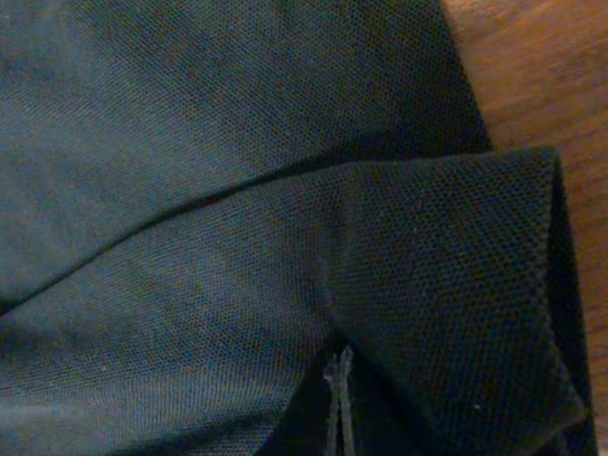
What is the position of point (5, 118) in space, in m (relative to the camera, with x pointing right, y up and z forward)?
(-0.091, 0.034, 0.137)

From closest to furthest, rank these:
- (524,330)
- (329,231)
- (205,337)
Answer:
1. (524,330)
2. (329,231)
3. (205,337)

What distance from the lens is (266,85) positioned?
0.10 metres

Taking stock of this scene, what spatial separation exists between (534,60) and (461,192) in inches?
1.24

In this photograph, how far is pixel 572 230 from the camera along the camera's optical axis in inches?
2.92

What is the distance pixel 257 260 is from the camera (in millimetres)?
101

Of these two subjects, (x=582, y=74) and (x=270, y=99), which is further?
(x=270, y=99)

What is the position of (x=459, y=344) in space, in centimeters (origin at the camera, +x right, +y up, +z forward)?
(2.5, -1.9, 6.5)

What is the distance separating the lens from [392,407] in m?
0.07

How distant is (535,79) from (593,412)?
6.3 cm

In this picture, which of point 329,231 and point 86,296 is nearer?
point 329,231

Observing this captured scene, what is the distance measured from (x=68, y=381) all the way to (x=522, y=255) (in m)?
0.14

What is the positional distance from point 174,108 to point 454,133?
68 mm

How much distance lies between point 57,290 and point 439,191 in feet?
0.41

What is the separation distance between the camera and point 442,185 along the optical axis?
70 mm

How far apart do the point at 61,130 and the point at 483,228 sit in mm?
120

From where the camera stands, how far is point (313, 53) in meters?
0.09

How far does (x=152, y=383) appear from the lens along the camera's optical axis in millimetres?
121

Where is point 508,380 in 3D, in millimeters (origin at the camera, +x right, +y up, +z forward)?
(32, -23, 62)

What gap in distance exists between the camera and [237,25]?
9.9cm

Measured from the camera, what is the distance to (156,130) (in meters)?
0.11

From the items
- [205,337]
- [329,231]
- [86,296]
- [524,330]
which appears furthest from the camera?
[86,296]
